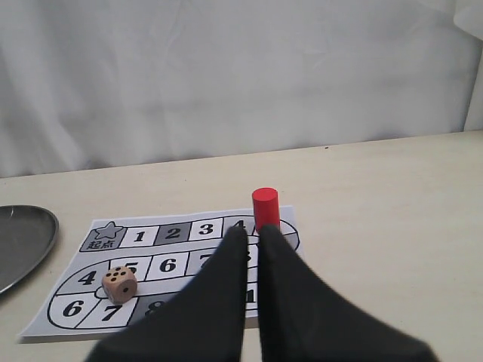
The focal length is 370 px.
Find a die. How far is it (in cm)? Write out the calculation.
Position in the image: (119, 283)
Edges: (110, 269), (129, 299)
Span in pixels = √((129 - 110)² + (299 - 269)²) = 36 px
True span ≈ 3.9 cm
Depth = focal length · true span / span in pixels = 370 · 3.9 / 36 = 40.1 cm
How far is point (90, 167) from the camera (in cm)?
75.8
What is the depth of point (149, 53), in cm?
66.0
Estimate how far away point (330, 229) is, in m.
0.484
